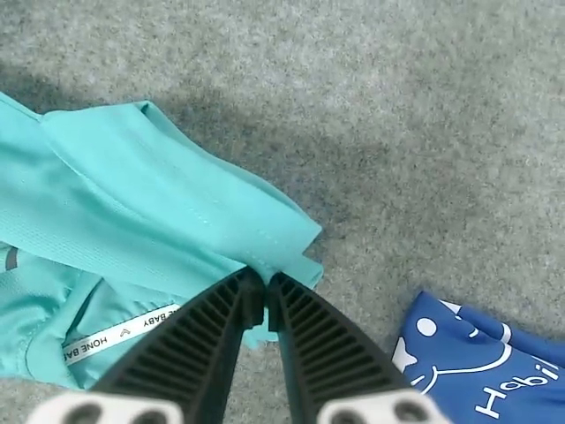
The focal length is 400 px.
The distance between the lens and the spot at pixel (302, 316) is 10.9 centimeters.
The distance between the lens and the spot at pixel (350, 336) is 9.9 centimeters.
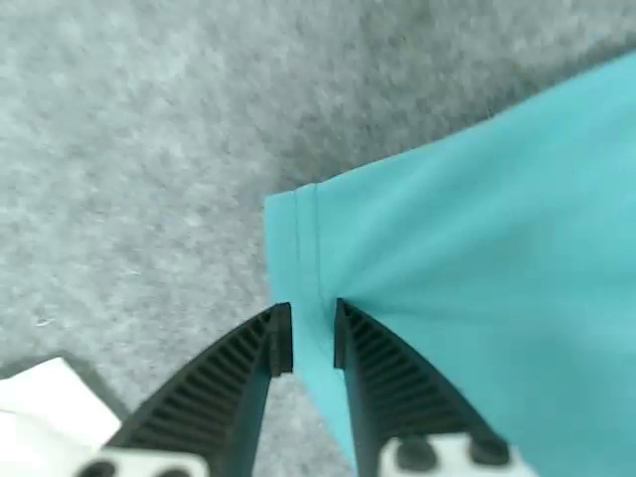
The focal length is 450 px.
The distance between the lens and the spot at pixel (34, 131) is 17.8 centimeters.
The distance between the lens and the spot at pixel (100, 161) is 17.4 centimeters.
